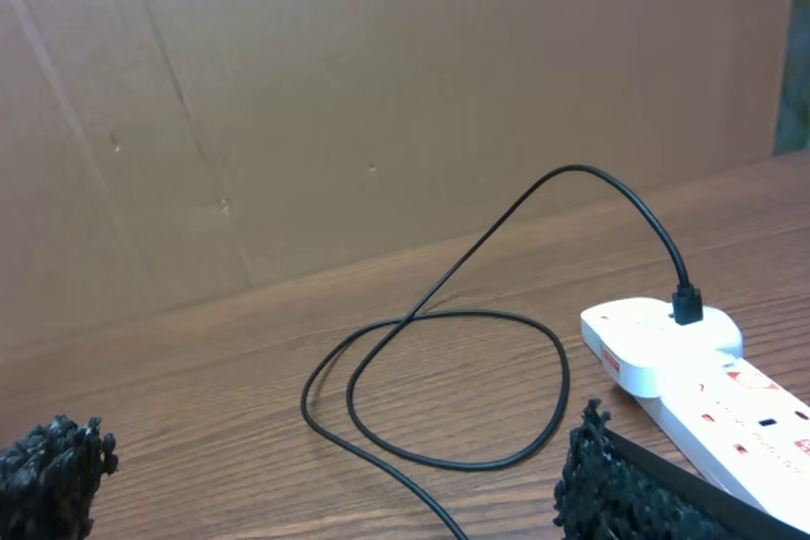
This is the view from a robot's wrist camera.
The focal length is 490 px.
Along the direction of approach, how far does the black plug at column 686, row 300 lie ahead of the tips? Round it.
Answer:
21 cm
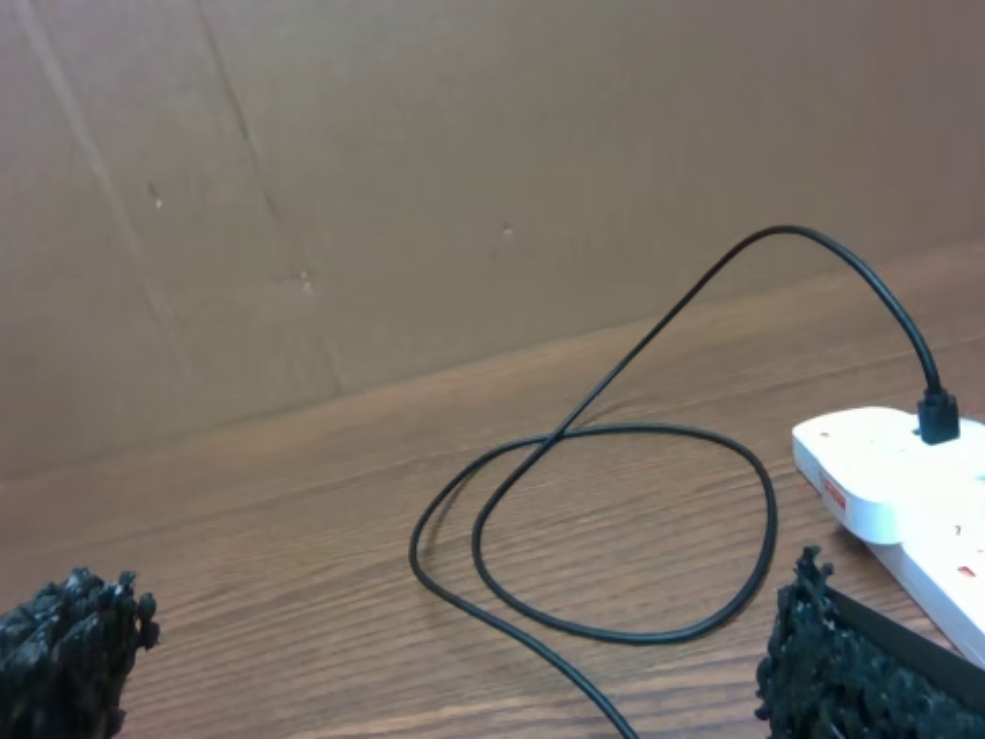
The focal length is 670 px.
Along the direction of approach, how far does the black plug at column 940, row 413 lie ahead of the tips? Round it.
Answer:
21 cm
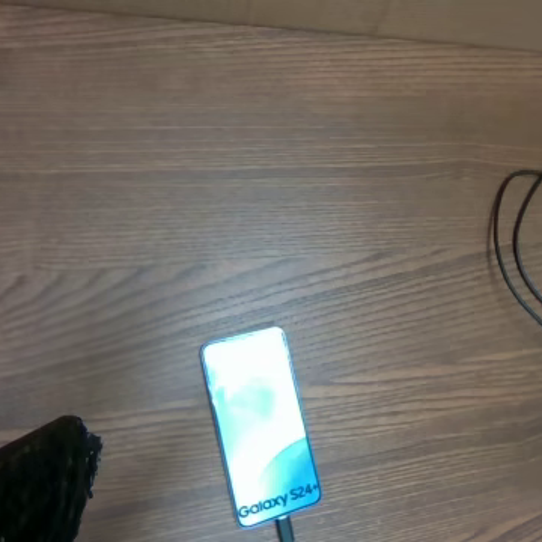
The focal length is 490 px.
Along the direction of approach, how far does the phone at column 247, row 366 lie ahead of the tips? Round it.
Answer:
28 cm
